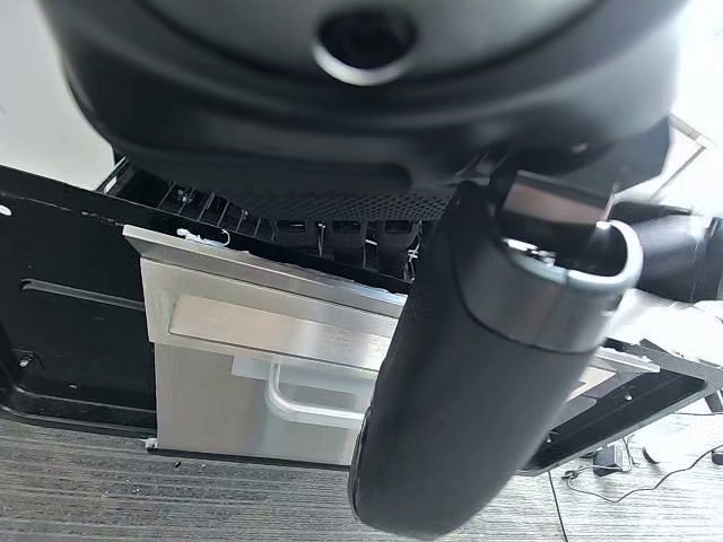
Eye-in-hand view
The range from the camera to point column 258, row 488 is 57 centimeters.
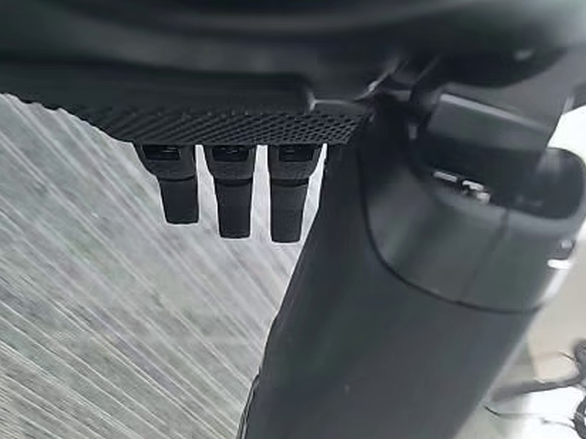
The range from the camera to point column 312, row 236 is 8 centimeters.
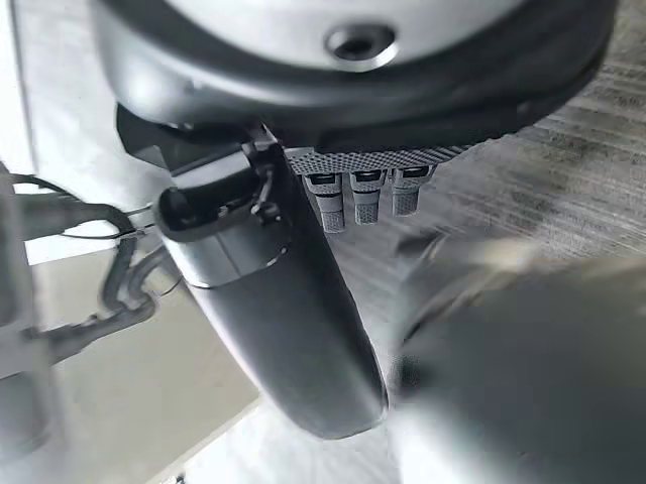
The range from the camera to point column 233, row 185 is 7 centimeters.
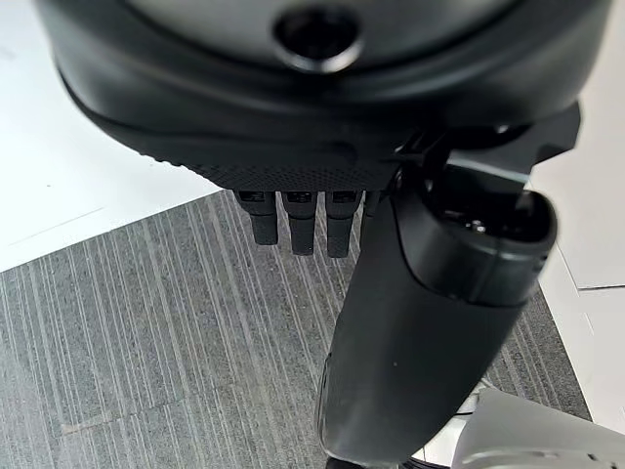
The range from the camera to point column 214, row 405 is 57 centimeters.
